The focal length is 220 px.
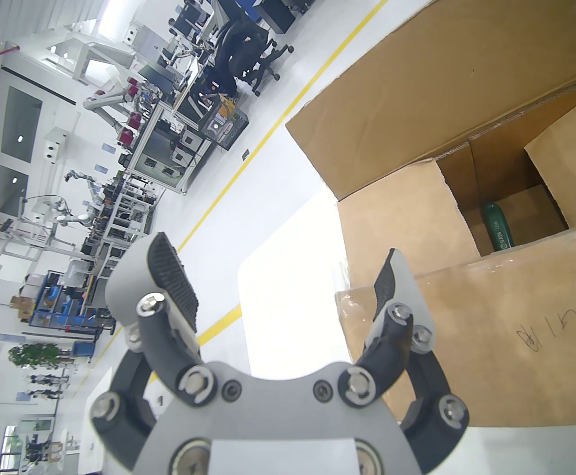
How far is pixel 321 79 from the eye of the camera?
174.5 cm

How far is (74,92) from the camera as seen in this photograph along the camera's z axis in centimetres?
430.7

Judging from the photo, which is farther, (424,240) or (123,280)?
(424,240)

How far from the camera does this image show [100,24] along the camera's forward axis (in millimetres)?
4011

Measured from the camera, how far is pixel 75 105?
4388 millimetres

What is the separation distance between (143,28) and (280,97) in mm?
4473

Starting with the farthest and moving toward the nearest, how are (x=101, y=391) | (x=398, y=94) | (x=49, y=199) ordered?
(x=49, y=199), (x=101, y=391), (x=398, y=94)

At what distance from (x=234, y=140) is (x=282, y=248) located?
2451 millimetres

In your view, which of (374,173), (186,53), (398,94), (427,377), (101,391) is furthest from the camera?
(186,53)

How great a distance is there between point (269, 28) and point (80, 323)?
6230 millimetres

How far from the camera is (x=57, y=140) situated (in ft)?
13.955

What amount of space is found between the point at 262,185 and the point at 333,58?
1213 mm

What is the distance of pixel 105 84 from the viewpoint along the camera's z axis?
4.335 meters

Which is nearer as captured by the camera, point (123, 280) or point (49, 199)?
point (123, 280)

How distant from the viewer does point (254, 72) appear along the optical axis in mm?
2474

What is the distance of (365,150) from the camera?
0.777 ft

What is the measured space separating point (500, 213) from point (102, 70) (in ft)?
22.363

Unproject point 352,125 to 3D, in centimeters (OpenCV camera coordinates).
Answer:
(7.6, -12.1, 22.5)

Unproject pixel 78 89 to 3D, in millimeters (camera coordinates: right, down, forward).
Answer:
(-4480, -3327, 4324)

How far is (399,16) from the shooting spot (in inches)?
52.75

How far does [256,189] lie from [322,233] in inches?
60.36

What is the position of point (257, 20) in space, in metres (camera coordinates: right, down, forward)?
(-0.344, -3.282, 3.011)

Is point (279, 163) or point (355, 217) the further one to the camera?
point (279, 163)
